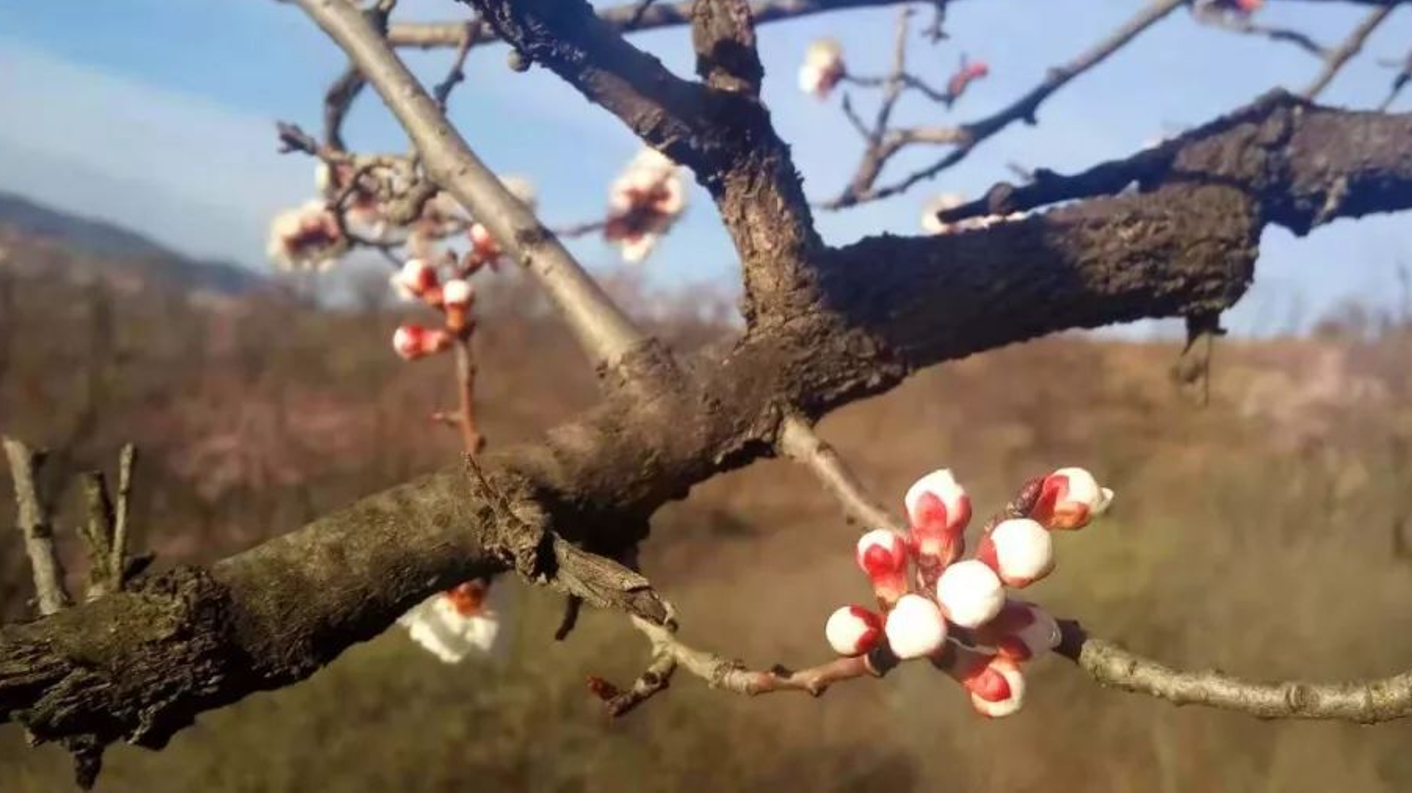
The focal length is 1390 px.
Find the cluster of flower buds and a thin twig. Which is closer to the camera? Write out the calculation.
Cluster of flower buds: pixel (967, 586), depth ≈ 15.7 cm
Thin twig: pixel (447, 151), depth ≈ 26.7 cm
Comparison: 15.7 < 26.7
Closer to the camera: cluster of flower buds
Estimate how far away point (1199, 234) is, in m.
0.29
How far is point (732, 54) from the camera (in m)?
0.21
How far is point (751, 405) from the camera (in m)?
0.21
